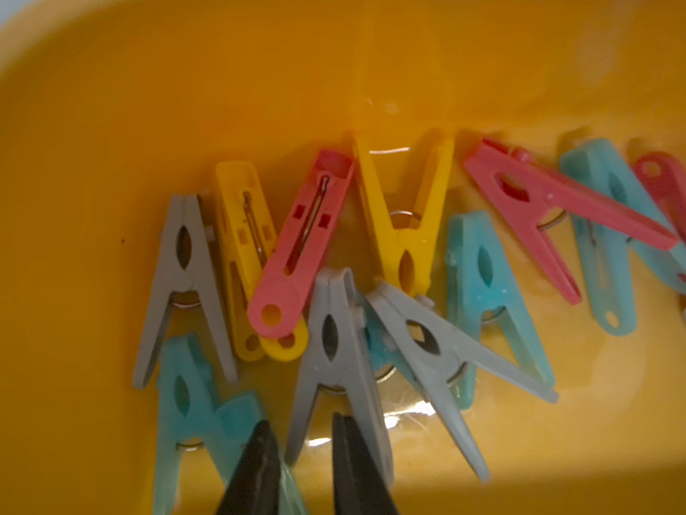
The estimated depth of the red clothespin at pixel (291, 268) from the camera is 3.8 in.
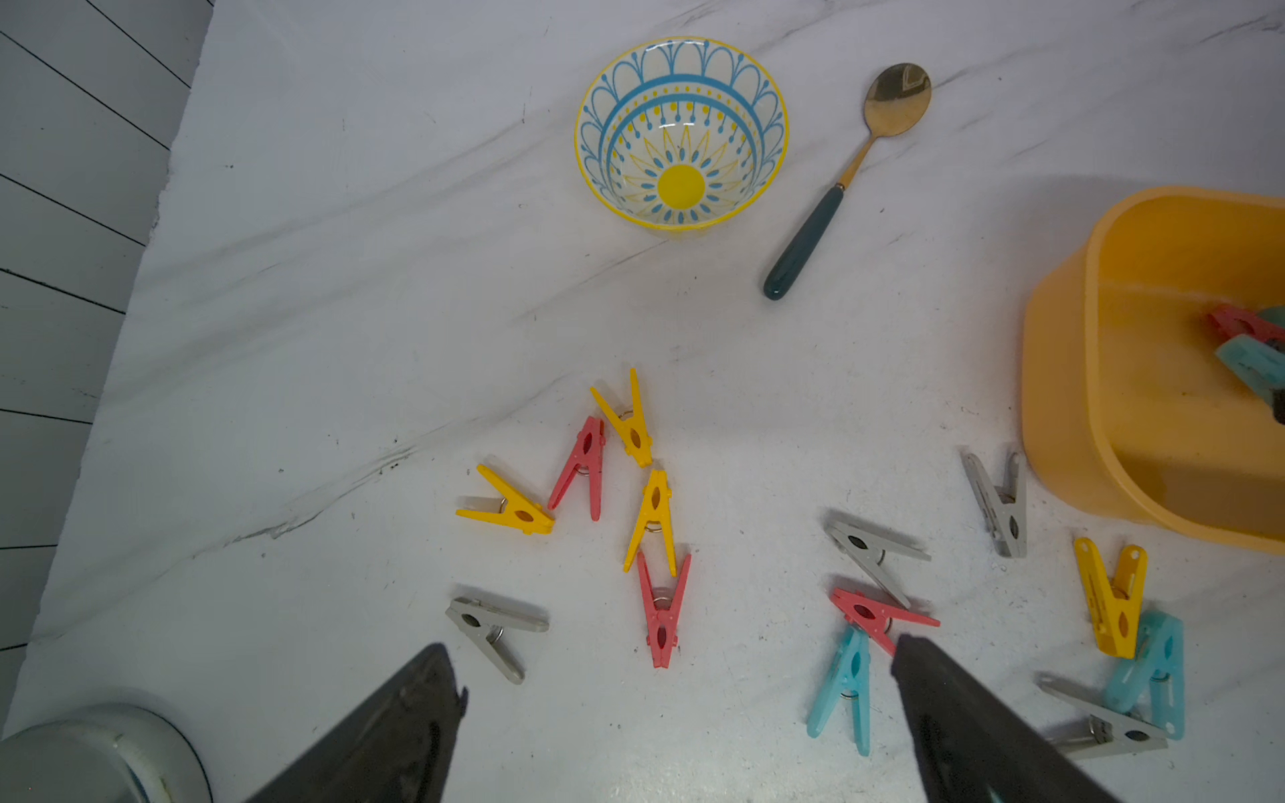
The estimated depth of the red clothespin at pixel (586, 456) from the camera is 10.2 in.
